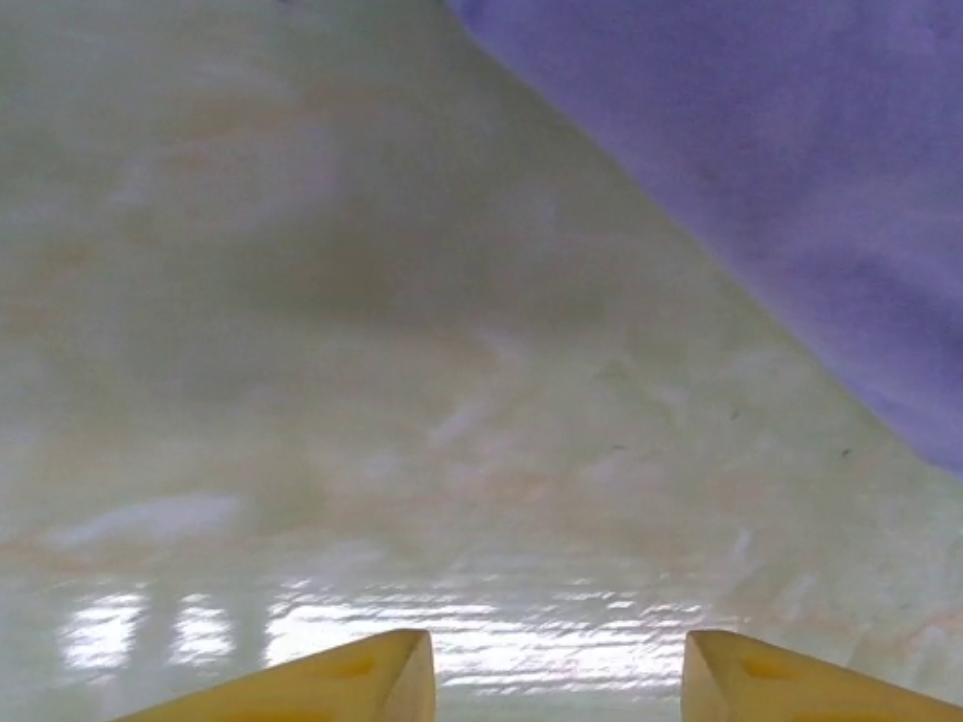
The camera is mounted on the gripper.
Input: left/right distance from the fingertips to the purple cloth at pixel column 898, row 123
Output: Right by 2.5 inches
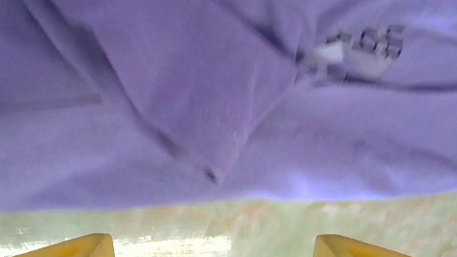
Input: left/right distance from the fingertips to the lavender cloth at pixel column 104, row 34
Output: Left by 1.9 inches
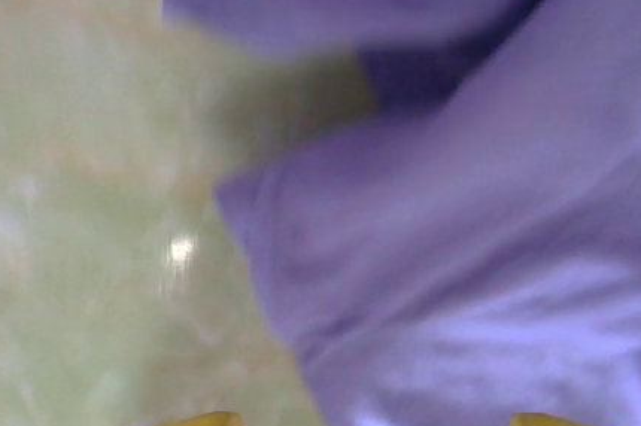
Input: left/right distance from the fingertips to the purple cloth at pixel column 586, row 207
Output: Right by 3.0 inches
